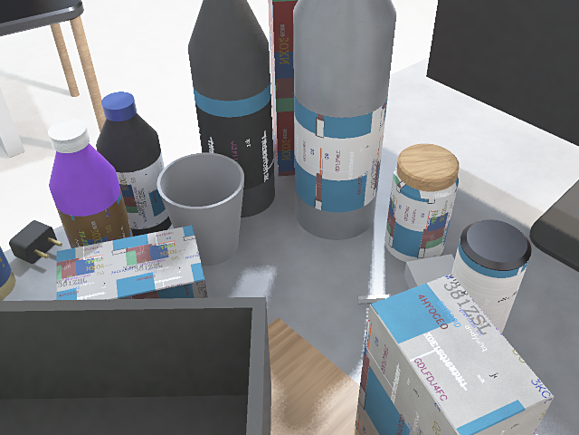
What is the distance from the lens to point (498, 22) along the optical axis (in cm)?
63.8

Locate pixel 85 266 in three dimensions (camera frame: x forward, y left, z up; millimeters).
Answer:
(528, 171, -41)

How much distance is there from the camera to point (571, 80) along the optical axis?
0.61 m

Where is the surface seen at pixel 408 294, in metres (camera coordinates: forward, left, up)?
(0.401, -0.077, -0.049)

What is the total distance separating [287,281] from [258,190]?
0.11 m

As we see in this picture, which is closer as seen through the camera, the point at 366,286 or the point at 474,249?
the point at 474,249

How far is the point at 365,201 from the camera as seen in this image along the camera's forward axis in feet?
2.08

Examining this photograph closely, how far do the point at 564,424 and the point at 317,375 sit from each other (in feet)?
0.68

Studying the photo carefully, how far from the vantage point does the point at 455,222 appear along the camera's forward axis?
677 mm

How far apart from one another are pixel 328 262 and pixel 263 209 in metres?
0.10

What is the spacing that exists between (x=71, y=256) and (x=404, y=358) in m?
0.31

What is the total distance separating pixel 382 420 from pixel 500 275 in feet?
0.45

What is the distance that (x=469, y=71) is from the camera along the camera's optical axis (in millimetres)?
694

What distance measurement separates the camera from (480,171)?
2.422 ft

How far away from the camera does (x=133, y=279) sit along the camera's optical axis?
0.52m

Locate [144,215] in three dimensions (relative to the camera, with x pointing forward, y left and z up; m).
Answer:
(0.643, 0.148, 0.002)

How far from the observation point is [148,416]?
1.679 ft

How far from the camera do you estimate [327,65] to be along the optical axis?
52.1cm

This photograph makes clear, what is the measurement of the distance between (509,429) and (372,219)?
344 mm
